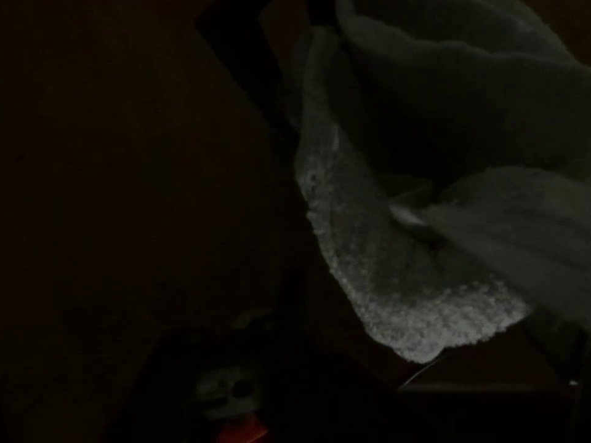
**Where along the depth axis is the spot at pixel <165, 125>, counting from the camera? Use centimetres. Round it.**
30 centimetres.

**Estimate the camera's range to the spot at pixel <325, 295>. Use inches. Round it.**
11 inches.

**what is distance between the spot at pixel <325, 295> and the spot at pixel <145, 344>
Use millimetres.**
119 millimetres.

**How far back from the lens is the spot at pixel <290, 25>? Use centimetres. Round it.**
29 centimetres.

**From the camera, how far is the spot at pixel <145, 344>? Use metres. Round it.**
0.29 metres.

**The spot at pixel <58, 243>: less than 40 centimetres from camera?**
Yes.

